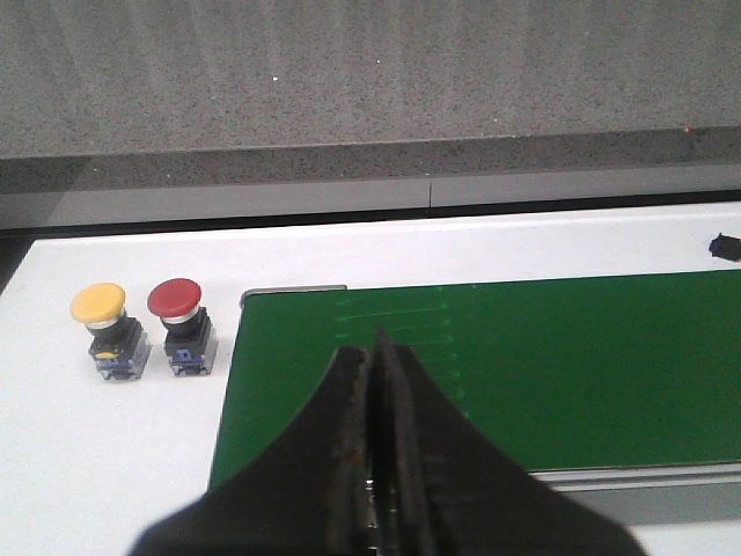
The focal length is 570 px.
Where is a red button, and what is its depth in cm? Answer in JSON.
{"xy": [176, 295], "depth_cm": 41.8}
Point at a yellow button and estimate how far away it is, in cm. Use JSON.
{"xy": [98, 304], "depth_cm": 41.4}
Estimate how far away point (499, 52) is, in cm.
68.6
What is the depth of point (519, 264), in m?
0.543
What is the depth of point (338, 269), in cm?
54.8
